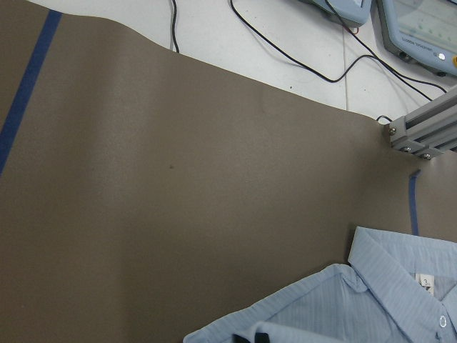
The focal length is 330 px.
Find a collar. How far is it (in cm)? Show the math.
Location: (384, 257)
Endpoints: (397, 325), (411, 236)
Size in the image = √((411 - 397)² + (325 - 236)²) = 90 px
Actual size ≈ 9.5 cm
Depth = focal length · actual size / size in the image = 330 · 9.5 / 90 = 34.8 cm
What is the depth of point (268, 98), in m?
0.347
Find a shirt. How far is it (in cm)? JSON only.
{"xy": [372, 300], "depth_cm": 31.3}
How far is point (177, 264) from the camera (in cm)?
25.5
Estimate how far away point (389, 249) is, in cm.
34.0
